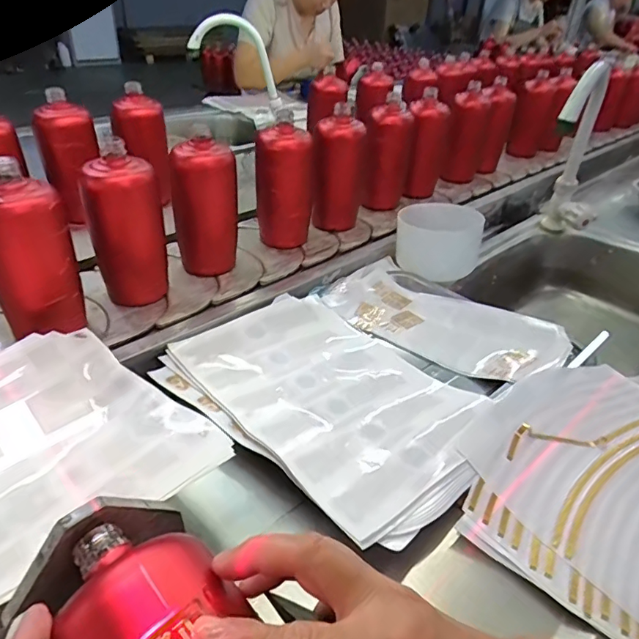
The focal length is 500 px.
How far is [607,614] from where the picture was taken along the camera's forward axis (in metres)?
0.339

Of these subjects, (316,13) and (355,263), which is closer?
(355,263)

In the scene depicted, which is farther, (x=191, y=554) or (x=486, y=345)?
(x=486, y=345)

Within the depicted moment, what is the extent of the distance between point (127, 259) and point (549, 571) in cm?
52.4

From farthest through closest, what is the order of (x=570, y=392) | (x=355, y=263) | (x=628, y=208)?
(x=628, y=208)
(x=355, y=263)
(x=570, y=392)

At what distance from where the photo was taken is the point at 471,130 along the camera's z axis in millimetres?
1102

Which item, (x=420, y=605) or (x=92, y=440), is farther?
(x=92, y=440)

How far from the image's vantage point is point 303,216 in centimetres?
76.5

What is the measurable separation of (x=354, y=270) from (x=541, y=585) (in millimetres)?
465

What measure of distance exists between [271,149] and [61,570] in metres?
0.578

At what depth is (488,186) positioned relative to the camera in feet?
3.620

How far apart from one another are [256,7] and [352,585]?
192.7 centimetres

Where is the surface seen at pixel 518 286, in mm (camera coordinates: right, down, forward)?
(402, -66, 1011)

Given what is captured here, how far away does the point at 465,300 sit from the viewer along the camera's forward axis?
26.32 inches

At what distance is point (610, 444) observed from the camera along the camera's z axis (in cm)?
47.1

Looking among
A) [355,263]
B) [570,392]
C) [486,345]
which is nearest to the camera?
[570,392]

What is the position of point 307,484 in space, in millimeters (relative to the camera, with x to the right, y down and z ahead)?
(-10, 132, 399)

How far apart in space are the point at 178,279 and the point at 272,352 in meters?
0.199

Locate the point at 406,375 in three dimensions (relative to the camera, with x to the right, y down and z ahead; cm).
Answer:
(9.5, 6.1, 54.6)

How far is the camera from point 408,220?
0.726m

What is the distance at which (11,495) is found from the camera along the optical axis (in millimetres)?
355

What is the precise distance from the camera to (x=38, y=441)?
1.299 feet

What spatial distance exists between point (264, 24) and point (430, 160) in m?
0.999
